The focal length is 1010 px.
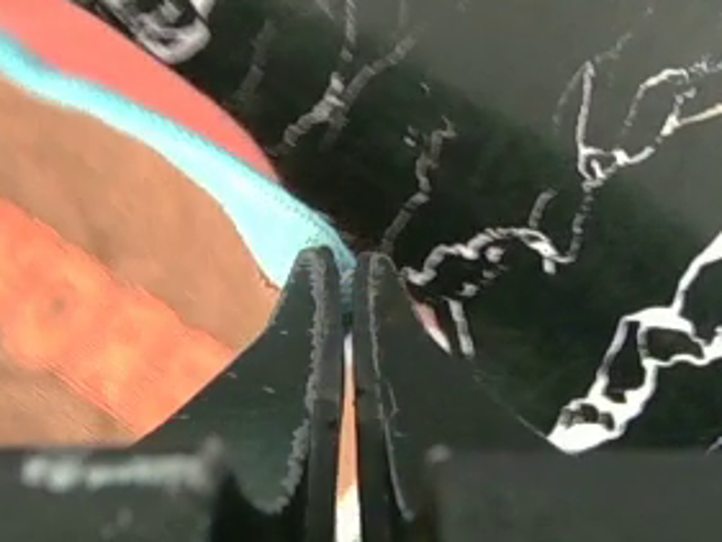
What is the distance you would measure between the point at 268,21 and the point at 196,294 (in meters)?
0.096

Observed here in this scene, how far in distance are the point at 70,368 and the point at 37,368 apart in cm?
1.2

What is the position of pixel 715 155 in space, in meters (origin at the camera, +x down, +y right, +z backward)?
(-0.037, 0.113, -0.318)

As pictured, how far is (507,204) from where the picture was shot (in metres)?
0.324

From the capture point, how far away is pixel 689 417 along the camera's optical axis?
314mm

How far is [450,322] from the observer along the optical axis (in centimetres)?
32.4

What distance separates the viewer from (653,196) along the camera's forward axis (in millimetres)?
320

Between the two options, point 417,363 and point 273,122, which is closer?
point 417,363

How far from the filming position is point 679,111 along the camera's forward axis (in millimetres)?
320

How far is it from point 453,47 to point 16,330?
0.173 meters

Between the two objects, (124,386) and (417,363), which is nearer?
(417,363)

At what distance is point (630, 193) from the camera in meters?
0.320

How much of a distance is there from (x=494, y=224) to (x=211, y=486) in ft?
0.952

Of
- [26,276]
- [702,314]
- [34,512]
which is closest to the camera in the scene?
[34,512]

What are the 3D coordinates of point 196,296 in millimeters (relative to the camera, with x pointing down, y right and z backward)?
(7, -52, -321)

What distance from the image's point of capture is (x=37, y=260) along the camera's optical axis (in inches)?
13.32

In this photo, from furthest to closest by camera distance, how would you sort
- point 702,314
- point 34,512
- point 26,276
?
point 26,276, point 702,314, point 34,512

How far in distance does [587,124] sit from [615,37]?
3.1 cm

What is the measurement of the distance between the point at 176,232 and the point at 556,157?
0.123m

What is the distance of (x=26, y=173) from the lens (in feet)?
1.084

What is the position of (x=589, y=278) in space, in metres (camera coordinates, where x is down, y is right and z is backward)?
(0.002, 0.072, -0.320)

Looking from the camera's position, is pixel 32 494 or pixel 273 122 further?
pixel 273 122

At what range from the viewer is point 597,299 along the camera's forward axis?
31.9 centimetres
